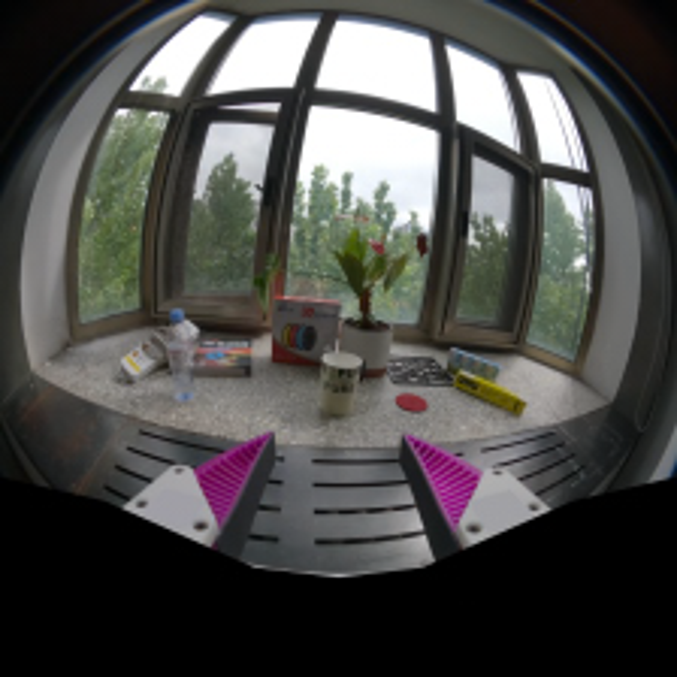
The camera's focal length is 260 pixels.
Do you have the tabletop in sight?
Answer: yes
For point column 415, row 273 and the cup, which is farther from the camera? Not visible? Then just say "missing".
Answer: point column 415, row 273
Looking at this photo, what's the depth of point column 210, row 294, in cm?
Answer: about 108.1 cm
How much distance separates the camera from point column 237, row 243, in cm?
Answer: about 102.5 cm
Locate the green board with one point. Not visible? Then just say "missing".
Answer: missing
